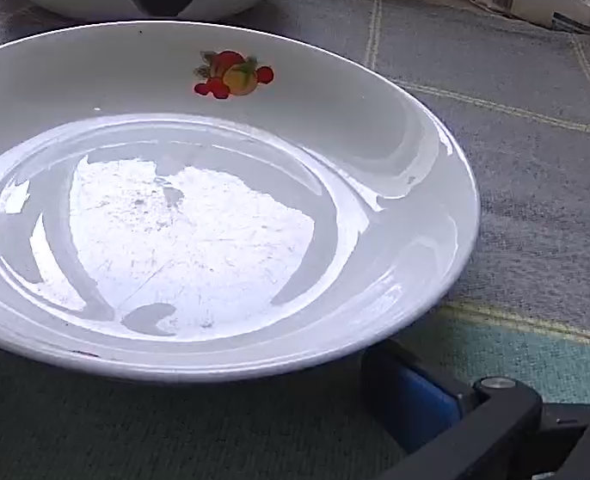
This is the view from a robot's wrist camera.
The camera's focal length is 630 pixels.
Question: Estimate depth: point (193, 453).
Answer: 5.3 inches from the camera.

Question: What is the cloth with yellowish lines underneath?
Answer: The cloth is under a white dish with a fruit design.

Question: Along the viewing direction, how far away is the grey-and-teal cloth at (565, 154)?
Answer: Around 11.1 inches.

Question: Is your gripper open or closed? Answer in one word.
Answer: Closed

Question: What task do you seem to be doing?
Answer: I seem to be reaching for or handling a white dish, though the exact task isn't clear.

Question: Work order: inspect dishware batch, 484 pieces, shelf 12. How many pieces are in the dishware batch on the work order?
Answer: 484 pieces

